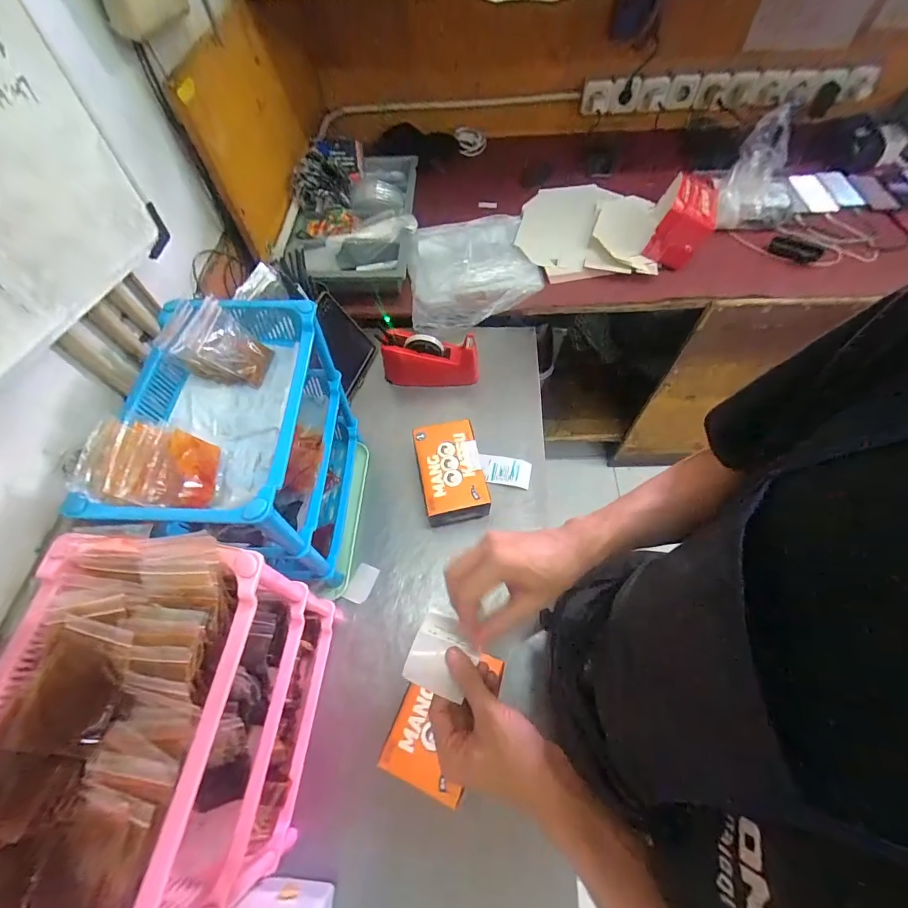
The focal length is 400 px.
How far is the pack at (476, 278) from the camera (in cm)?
96.6
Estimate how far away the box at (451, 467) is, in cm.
74.6
